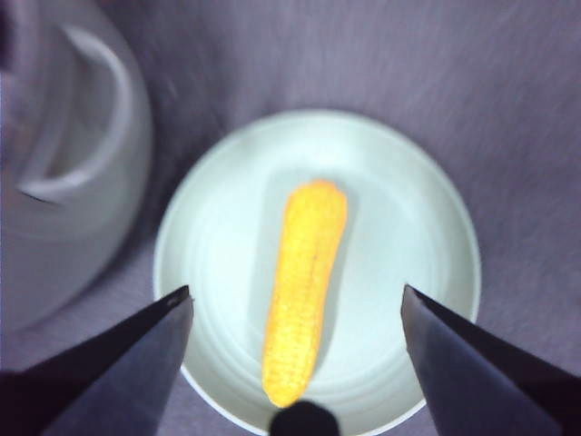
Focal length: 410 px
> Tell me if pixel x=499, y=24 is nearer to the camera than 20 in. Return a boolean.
true
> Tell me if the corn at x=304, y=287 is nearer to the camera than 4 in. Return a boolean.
false
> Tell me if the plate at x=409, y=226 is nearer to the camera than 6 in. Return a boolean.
false
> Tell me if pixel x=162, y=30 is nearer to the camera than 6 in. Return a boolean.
false
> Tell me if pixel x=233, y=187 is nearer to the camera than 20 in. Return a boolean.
true
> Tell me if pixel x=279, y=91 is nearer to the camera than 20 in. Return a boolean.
true
